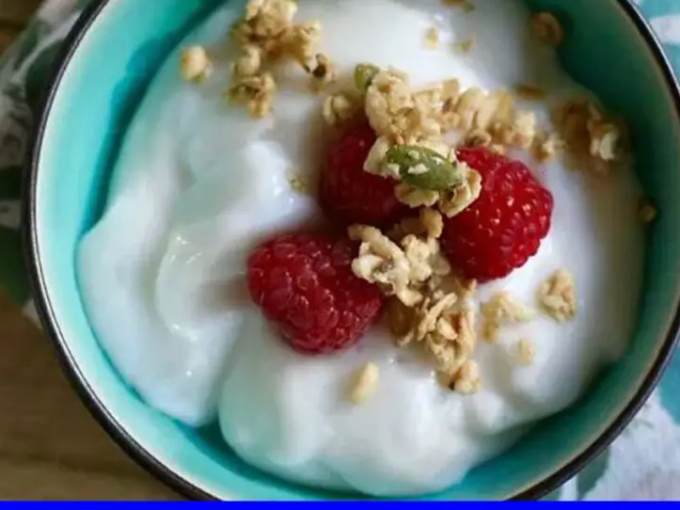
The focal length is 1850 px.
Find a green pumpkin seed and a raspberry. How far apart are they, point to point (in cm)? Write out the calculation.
Green pumpkin seed: pixel (423, 167), depth ≈ 30.3 cm
Raspberry: pixel (312, 291), depth ≈ 31.0 cm
Offset across the image ≈ 2.7 cm
Depth offset = 31.0 − 30.3 = 0.7 cm
Total distance = √(offset across the image² + depth offset²) = √(2.7² + 0.7²) = 2.8 cm
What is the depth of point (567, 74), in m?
0.343
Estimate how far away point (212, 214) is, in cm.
32.2
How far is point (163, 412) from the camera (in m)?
0.332
